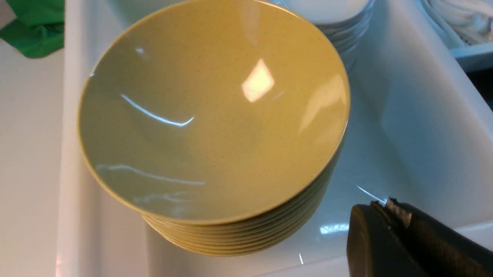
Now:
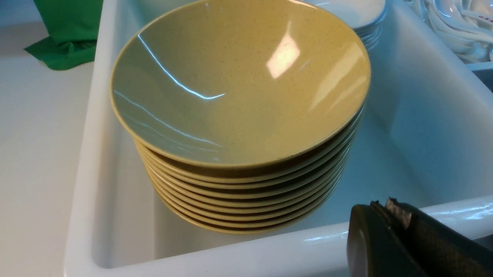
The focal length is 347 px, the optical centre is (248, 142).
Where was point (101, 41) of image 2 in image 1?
[67, 48]
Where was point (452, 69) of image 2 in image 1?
[443, 69]
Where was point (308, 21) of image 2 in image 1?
[286, 27]
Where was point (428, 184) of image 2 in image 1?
[416, 179]
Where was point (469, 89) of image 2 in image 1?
[459, 95]
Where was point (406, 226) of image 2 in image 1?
on the gripper
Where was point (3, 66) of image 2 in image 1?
out of view
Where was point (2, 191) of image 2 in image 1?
out of view
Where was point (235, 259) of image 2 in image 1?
out of view
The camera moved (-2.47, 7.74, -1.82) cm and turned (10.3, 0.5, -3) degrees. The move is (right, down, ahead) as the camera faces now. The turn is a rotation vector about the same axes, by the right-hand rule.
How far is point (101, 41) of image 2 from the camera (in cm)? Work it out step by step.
Same point in image 1: (67, 48)
Lens distortion: small
With the camera's turn undone = (67, 48) rotated by (-10.3, -0.5, 3) degrees = (73, 103)
Parallax in y = 103 − 41 = 62 px
Pixels from centre = 103 − 142 = -39 px
Depth = (focal length × move down − pixels from centre × move ahead) ÷ parallax = (347 × 7.74 − (-39) × (-1.82)) ÷ 62 = (2685.78 − 70.98) ÷ 62 = 2614.8 ÷ 62 = 42.2 cm
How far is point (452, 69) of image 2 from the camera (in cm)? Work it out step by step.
Same point in image 1: (443, 69)
Lens distortion: small
With the camera's turn undone = (443, 69) rotated by (-10.3, -0.5, 3) degrees = (437, 143)
Parallax in y = 143 − 69 = 74 px
Pixels from centre = 143 − 142 = 1 px
Depth = (focal length × move down − pixels from centre × move ahead) ÷ parallax = (347 × 7.74 − 1 × (-1.82)) ÷ 74 = (2685.78 − (-1.82)) ÷ 74 = 2687.6 ÷ 74 = 36.3 cm
